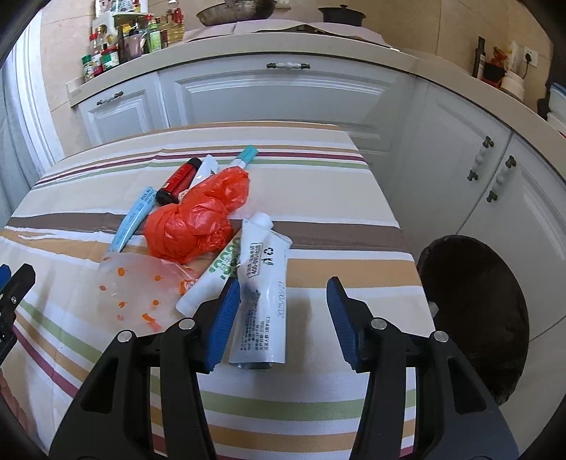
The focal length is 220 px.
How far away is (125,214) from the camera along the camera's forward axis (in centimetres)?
18.9

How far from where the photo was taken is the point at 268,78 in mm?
517

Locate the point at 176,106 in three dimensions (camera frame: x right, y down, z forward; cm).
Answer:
(-34.1, -38.5, 55.2)

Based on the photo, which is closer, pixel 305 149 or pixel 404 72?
pixel 305 149

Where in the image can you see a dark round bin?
(474, 311)

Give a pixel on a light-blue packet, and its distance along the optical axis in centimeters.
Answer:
[134, 216], 16.9 centimeters

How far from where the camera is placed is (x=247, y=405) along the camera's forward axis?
90 mm

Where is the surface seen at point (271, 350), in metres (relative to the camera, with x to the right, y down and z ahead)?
(-0.006, 0.061, 0.097)

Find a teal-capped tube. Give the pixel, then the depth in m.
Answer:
[244,157], 0.242 m

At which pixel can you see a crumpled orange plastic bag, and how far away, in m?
[191, 230], 0.136 m

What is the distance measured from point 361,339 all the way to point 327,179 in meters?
0.186

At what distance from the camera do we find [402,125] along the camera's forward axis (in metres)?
0.621

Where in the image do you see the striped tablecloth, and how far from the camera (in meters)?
(336, 198), 0.207 meters

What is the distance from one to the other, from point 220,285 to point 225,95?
2.008 feet

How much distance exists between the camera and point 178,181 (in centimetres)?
19.4

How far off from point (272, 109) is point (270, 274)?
60.9cm

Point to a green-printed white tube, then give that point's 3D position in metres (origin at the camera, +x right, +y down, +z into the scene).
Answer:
[219, 272], at (-0.042, 0.029, 0.136)

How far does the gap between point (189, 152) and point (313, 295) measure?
25.4 centimetres

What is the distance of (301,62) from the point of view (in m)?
0.481

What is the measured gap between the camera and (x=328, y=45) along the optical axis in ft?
1.405

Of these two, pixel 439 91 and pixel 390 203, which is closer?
pixel 439 91

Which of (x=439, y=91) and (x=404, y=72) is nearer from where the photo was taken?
(x=439, y=91)

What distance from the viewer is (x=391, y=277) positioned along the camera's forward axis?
0.484 ft
